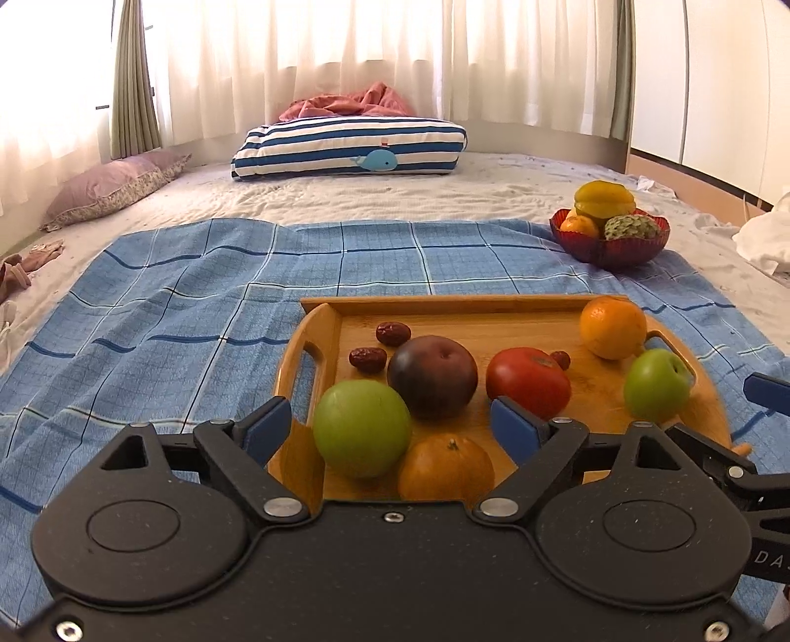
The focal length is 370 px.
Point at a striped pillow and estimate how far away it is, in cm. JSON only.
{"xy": [335, 143], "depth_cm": 99.3}
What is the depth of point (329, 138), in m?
0.992
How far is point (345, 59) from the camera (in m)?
1.318
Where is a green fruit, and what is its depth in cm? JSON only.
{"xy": [360, 420], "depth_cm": 19.8}
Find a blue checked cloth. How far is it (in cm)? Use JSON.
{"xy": [174, 331], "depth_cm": 33.8}
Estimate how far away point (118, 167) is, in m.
1.017
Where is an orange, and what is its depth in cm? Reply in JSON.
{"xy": [612, 326], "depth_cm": 28.6}
